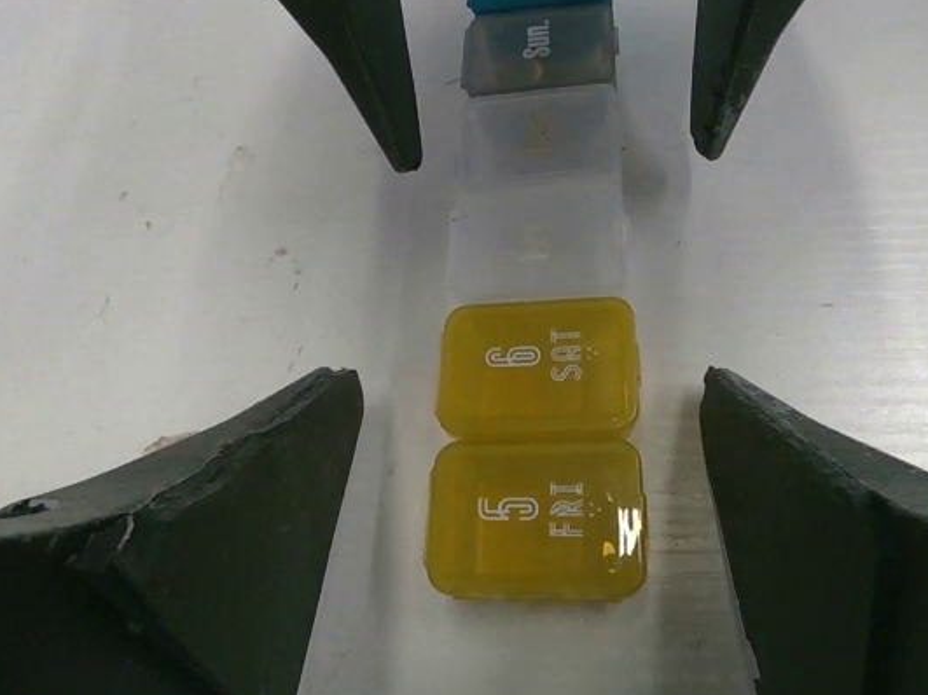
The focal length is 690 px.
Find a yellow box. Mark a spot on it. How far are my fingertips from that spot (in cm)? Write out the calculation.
Where the fingertips would meet: pixel (525, 386), depth ~ 14.9 cm
Yellow box: pixel (530, 522), depth ~ 12.6 cm
Forward = object depth - fingertip depth = 12.6 - 14.9 = -2.3 cm
Right of the fingertips ~ 0.1 cm
Down from the fingertips ~ 2.2 cm
Total distance = sqrt(forward**2 + right**2 + down**2) = sqrt((-2.3)**2 + 0.1**2 + 2.2**2) = 3.2 cm
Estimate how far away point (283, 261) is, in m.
0.190
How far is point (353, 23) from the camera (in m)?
0.122
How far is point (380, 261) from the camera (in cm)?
18.4
